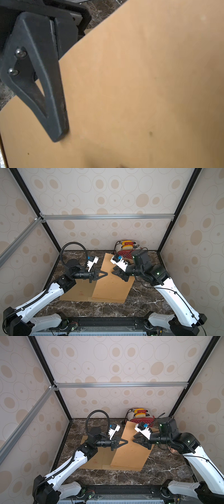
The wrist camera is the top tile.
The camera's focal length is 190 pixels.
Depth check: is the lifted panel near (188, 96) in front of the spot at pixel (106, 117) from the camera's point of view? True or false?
true
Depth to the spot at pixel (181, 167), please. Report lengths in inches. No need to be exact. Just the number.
3
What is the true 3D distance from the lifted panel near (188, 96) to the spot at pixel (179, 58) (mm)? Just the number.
13
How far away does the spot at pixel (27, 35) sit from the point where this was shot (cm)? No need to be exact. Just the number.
12
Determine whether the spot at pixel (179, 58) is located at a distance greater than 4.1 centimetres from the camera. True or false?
true
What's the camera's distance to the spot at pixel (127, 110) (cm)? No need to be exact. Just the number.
9
